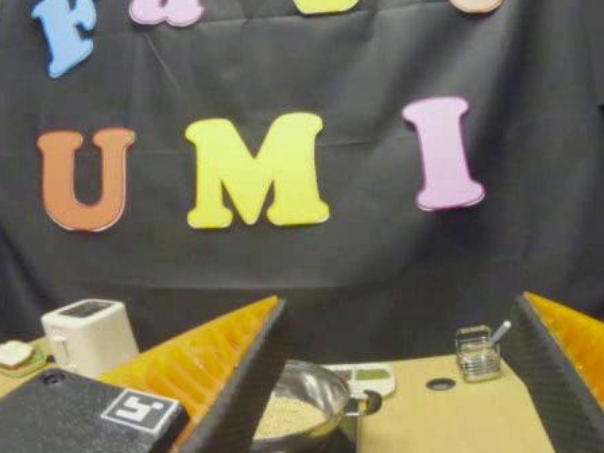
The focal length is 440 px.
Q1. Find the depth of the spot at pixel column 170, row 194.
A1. About 108.0cm

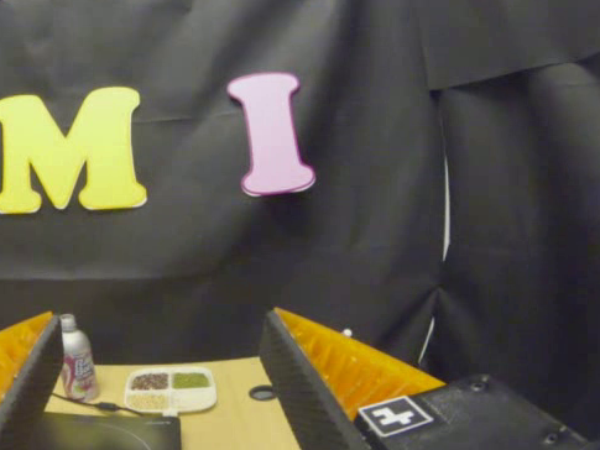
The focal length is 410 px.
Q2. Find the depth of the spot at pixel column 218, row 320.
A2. About 88.0cm

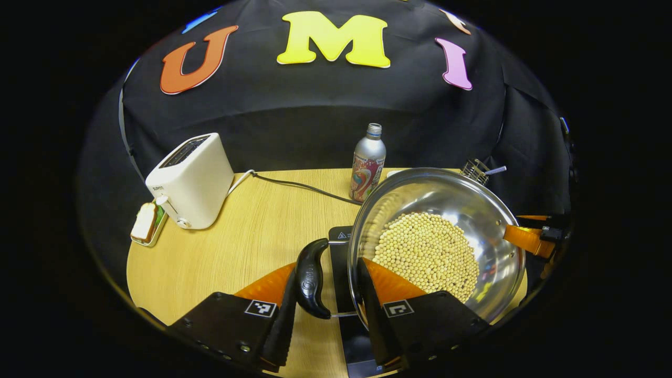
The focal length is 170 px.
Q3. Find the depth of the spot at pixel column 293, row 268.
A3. About 12.3cm

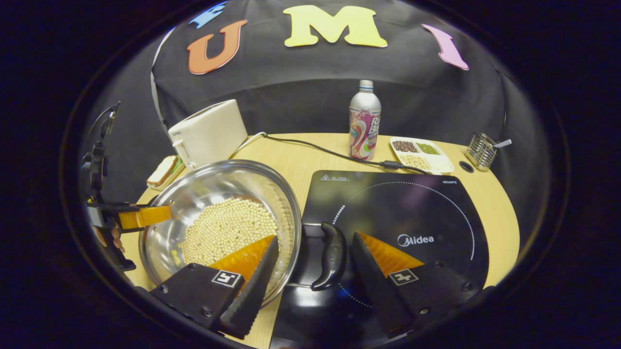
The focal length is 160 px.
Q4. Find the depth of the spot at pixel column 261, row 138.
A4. About 50.3cm

